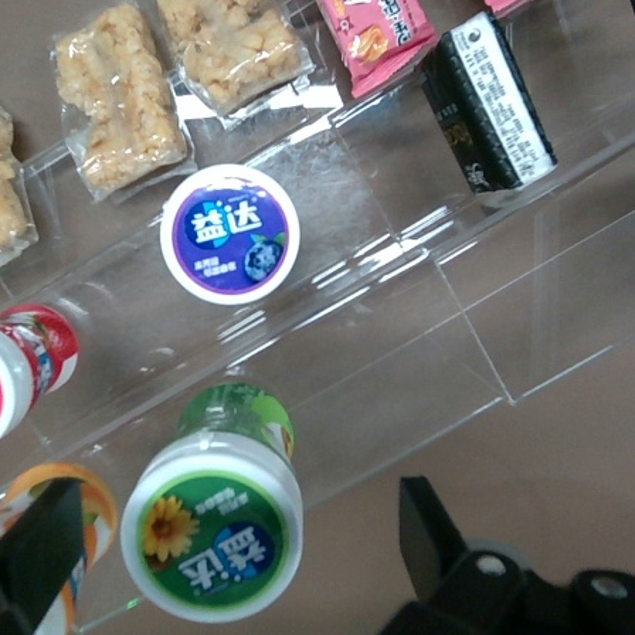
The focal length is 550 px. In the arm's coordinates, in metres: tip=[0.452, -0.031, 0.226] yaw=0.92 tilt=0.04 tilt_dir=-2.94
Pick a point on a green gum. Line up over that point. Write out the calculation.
Green gum: at (213, 525)
Where the gripper would land: (247, 476)
Offset right in the picture ≈ -0.011 m
Offset up in the picture ≈ -0.016 m
Picture right, in the arm's axes = (cos(yaw), sin(yaw)) = (cos(0.92), sin(0.92)) = (0.606, 0.796)
Picture up, in the arm's axes = (-sin(yaw), cos(yaw)) = (-0.796, 0.606)
Move = offset right · picture right + offset up · picture up = -0.011 · (0.606, 0.796) + (-0.016) · (-0.796, 0.606) = (0.006, -0.018) m
Goal = tip + move = (0.452, -0.031) + (0.006, -0.018) = (0.458, -0.049) m
Length of the move = √(0.006² + (-0.018)²) = 0.019 m
Lined up to begin with (within 0.02 m)? 0.019 < 0.02, so yes
